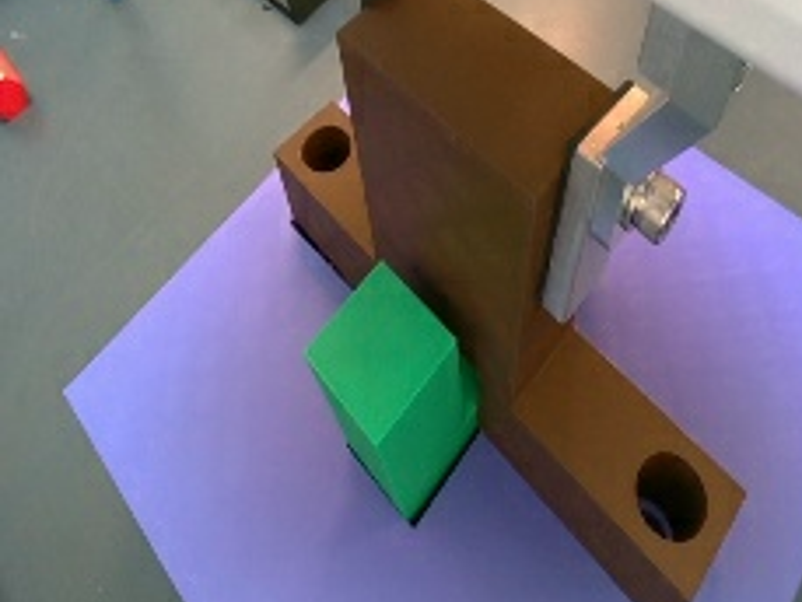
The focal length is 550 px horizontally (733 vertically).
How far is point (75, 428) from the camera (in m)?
0.27
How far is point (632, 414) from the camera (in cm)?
17.3
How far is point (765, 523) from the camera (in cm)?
17.3
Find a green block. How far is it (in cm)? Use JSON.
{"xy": [401, 386], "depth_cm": 14.2}
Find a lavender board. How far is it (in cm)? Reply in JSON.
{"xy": [761, 337], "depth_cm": 19.7}
